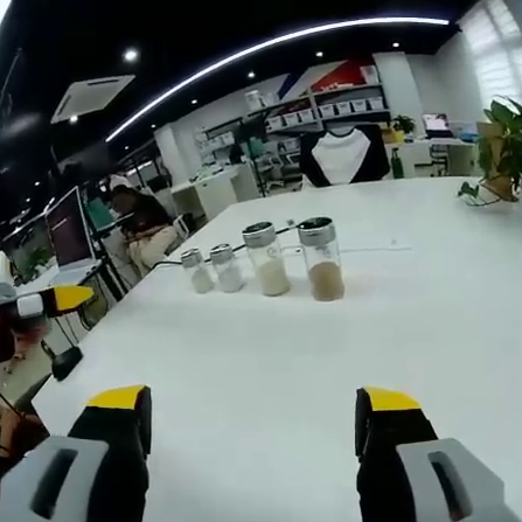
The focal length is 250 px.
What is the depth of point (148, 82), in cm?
285.8
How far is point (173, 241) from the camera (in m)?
2.191
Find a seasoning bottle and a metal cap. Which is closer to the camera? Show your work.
Seasoning bottle: at (259, 236), depth ≈ 38.5 cm
Metal cap: at (317, 230), depth ≈ 32.9 cm
Depths: 32.9 < 38.5
Closer: metal cap
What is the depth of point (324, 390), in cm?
25.0
